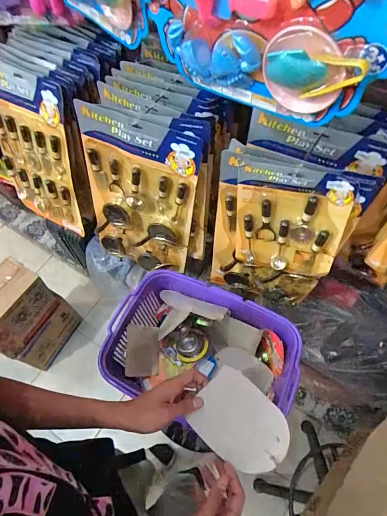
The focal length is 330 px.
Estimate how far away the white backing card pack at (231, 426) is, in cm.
54.7
